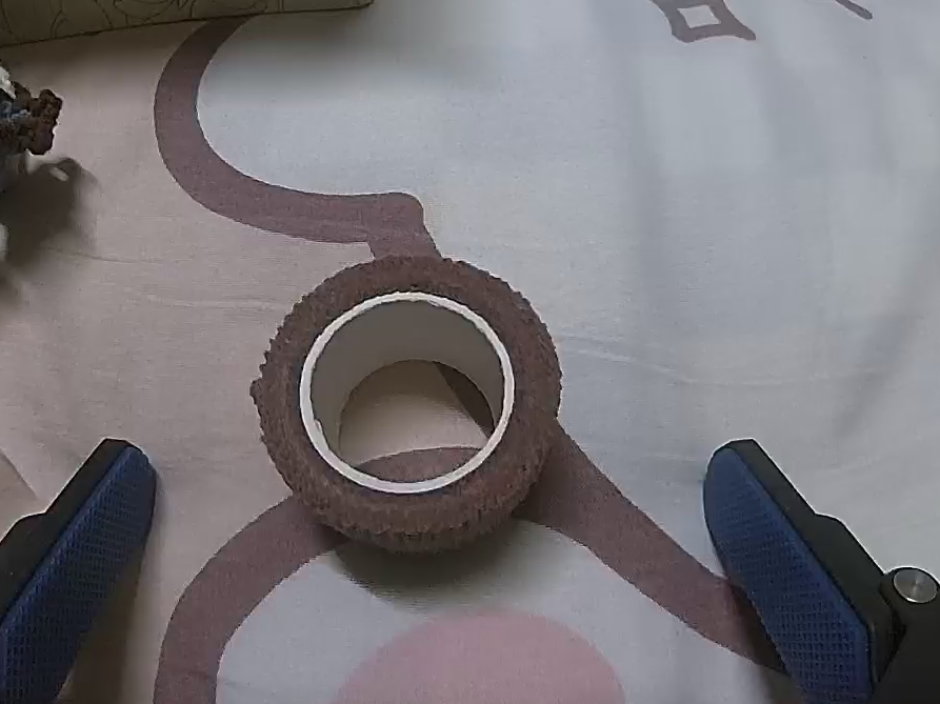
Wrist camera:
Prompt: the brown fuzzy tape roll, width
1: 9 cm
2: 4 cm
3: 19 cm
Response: 2

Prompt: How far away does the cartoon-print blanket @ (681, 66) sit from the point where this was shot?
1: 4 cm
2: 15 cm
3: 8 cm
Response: 2

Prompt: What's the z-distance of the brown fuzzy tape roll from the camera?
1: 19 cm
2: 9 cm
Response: 2

